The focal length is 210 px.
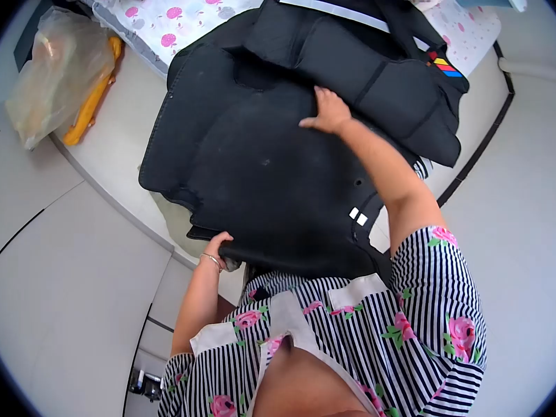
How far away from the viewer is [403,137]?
56.3cm

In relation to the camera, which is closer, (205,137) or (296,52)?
(296,52)

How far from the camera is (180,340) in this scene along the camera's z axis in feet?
1.129

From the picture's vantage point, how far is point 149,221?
1173mm

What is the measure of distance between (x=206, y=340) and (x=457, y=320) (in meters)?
0.314

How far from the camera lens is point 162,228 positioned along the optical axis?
1.237 metres

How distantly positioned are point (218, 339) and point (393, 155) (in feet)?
1.362

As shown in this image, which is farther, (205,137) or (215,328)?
(205,137)

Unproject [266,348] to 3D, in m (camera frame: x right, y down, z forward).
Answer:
(-0.015, 0.160, 0.205)

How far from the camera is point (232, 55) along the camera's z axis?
17.93 inches

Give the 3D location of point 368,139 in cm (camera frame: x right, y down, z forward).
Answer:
(17.5, -13.3, 37.2)

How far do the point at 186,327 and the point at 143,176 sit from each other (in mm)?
414

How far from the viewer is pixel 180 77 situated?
435 mm

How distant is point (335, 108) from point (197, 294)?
0.534m

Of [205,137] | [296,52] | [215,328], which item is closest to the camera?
[215,328]

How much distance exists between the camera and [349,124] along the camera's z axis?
0.405 metres

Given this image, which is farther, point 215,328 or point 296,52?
point 296,52

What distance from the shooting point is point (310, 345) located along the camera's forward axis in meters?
0.196

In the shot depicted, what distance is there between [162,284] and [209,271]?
0.730 metres

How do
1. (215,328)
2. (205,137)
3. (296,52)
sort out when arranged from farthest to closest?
(205,137) → (296,52) → (215,328)

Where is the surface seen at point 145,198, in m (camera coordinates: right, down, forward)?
(-0.812, -0.051, 1.125)

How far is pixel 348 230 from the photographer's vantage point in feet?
2.320

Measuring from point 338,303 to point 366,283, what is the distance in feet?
0.151
